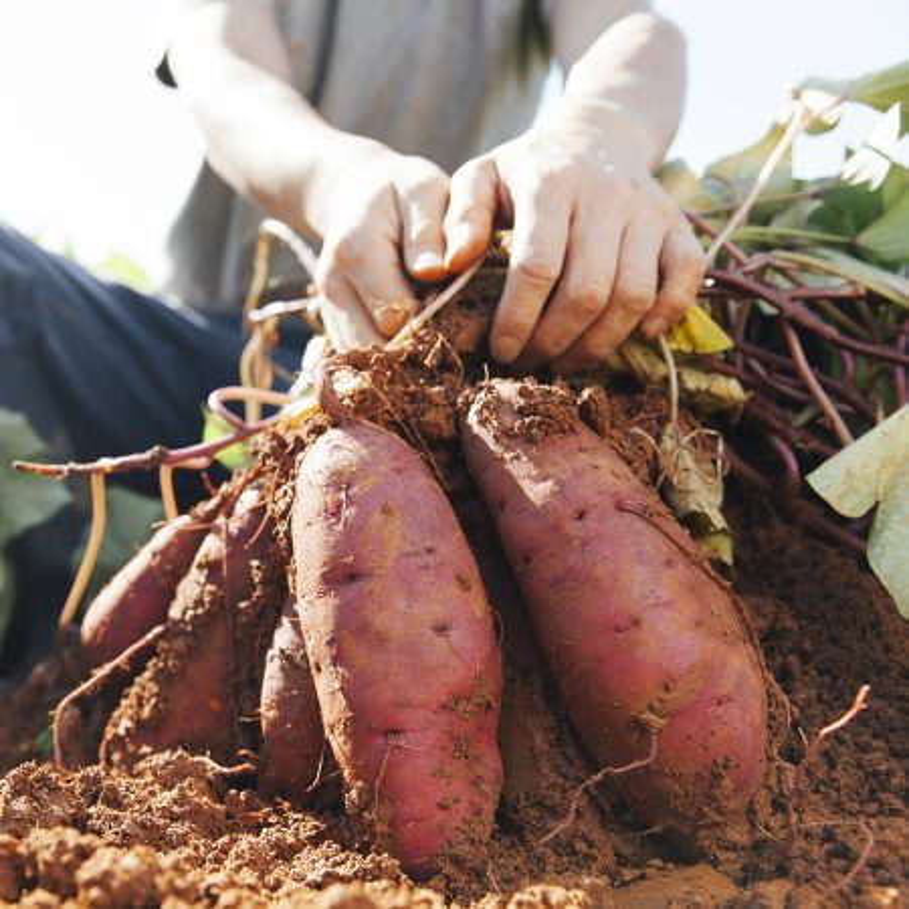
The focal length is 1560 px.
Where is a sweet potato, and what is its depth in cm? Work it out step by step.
Location: (396, 641)
Edges: (336, 411), (429, 871)
Size in pixels = sqrt((429 - 336)^2 + (871 - 411)^2) = 469 px
Actual size ≈ 18.5 cm
Depth = focal length * actual size / size in pixels = 1560 * 18.5 / 469 = 61.5 cm
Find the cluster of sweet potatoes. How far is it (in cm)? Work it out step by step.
Location: (429, 629)
Edges: (89, 611), (750, 641)
Size in pixels = sqrt((750 - 89)^2 + (641 - 611)^2) = 662 px
Actual size ≈ 26.7 cm
Depth = focal length * actual size / size in pixels = 1560 * 26.7 / 662 = 62.9 cm
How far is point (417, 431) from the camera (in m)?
0.680
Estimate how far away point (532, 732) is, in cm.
64.4
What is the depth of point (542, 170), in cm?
71.0
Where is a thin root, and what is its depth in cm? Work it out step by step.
Location: (594, 782)
Edges: (538, 843), (657, 738)
Size in pixels = sqrt((657 - 538)^2 + (843 - 738)^2) = 159 px
Actual size ≈ 6.1 cm
Depth = focal length * actual size / size in pixels = 1560 * 6.1 / 159 = 59.8 cm
